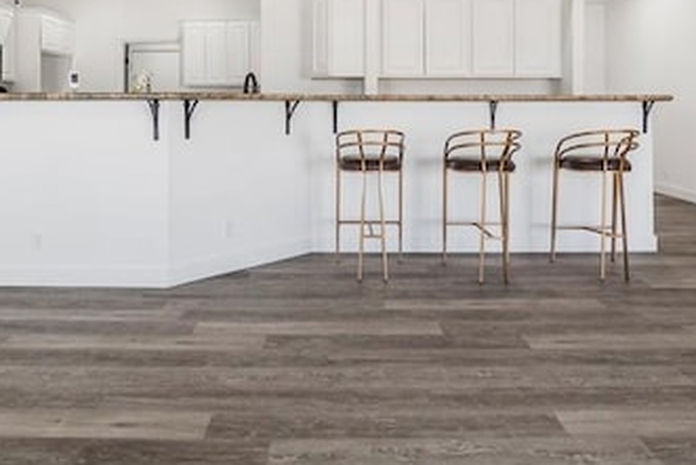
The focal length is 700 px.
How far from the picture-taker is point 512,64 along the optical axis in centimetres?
658

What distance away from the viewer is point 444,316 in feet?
11.6

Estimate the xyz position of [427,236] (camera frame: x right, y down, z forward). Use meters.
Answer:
(0.58, 0.02, 5.19)

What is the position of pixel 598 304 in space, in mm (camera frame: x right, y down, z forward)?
(1308, 362, 3757)

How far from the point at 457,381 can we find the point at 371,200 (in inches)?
104

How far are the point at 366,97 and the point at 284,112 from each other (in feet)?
1.93

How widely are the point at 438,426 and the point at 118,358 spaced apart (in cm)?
135

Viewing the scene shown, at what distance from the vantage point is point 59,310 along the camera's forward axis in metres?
3.56

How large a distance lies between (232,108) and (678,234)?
3.90 meters

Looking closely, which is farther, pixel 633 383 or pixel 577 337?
pixel 577 337

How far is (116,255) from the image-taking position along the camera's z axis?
4038mm

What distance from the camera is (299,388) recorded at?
2.58 metres

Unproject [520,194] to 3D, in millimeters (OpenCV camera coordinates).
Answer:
(1259, -290, 5152)

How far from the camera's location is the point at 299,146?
4947 mm

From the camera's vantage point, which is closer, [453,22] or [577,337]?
[577,337]

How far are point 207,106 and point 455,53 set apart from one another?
3173mm

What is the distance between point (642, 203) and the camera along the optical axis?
519 centimetres

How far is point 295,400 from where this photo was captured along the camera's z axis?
8.09 feet

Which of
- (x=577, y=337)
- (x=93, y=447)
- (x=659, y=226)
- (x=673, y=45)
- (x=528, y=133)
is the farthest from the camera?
(x=673, y=45)

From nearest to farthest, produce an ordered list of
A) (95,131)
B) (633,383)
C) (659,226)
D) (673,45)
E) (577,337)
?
(633,383) → (577,337) → (95,131) → (659,226) → (673,45)

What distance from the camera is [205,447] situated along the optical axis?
2.12 metres

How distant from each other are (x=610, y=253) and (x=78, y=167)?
3.60m
